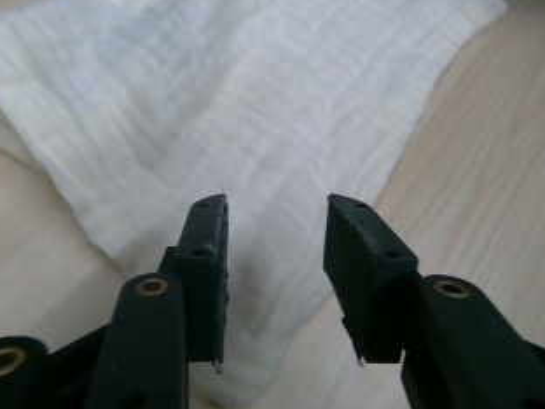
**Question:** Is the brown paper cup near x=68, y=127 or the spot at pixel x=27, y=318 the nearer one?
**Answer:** No brown paper cup in view, so I can't say.

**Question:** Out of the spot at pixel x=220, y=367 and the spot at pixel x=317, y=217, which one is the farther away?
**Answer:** Of the spot at pixel x=220, y=367 and the spot at pixel x=317, y=217, the camera is farther from the spot at pixel x=317, y=217.

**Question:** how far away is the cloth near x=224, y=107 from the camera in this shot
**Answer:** The cloth near x=224, y=107 sits 0.164m from the camera.

